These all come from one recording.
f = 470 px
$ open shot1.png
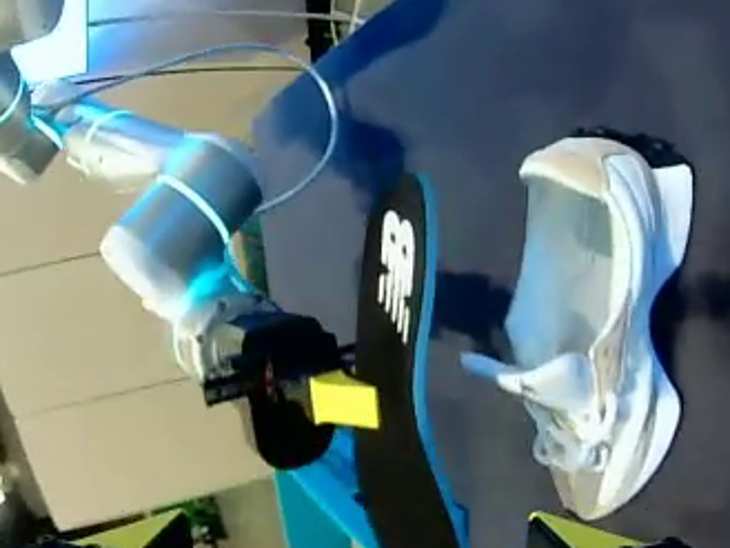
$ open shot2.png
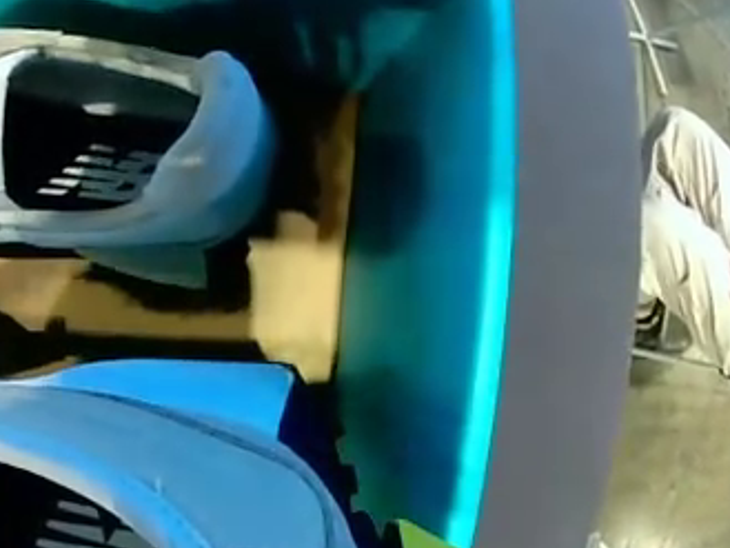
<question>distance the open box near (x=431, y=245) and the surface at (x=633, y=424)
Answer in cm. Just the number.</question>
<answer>160</answer>
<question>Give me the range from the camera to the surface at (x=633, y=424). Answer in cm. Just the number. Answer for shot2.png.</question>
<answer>137</answer>
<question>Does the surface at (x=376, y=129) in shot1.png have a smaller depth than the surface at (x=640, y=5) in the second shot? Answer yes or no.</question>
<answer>Yes</answer>
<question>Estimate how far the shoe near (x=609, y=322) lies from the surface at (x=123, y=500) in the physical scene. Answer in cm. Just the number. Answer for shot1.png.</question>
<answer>287</answer>
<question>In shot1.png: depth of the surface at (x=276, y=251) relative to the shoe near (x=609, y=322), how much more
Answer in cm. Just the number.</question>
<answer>78</answer>
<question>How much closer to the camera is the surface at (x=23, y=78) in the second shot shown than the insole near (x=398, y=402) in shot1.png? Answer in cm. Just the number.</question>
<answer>9</answer>
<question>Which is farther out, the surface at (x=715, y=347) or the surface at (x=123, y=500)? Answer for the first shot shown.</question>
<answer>surface at (x=123, y=500)</answer>
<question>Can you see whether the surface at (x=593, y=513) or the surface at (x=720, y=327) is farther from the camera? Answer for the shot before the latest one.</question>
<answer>surface at (x=593, y=513)</answer>
